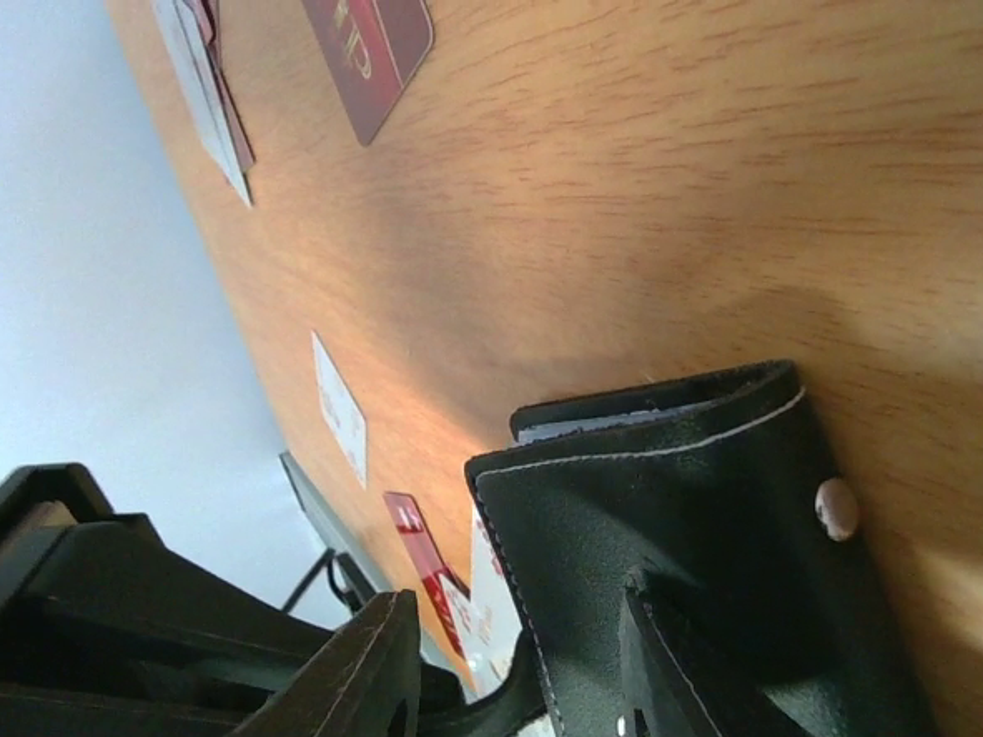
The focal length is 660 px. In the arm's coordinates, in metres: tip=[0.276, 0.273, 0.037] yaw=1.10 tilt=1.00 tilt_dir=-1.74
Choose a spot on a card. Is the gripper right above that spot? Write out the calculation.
Card: at (376, 42)
Going straight down, the gripper lands at: (597, 580)
Offset right in the image ≈ -0.092 m
Offset up in the image ≈ 0.057 m
Image right, in the arm's axes = (cos(yaw), sin(yaw)) = (cos(1.10), sin(1.10)) = (0.454, 0.891)
Image up, in the arm's axes = (-sin(yaw), cos(yaw)) = (-0.891, 0.454)
Move = offset right × image right + offset up × image up = -0.092 × (0.454, 0.891) + 0.057 × (-0.891, 0.454) = (-0.093, -0.056) m
New position = tip + move = (0.276, 0.273) + (-0.093, -0.056) = (0.183, 0.217) m
Length of the move = √((-0.093)² + (-0.056)²) = 0.109 m
Lined up (within 0.02 m)? 0.109 ≥ 0.02, so no
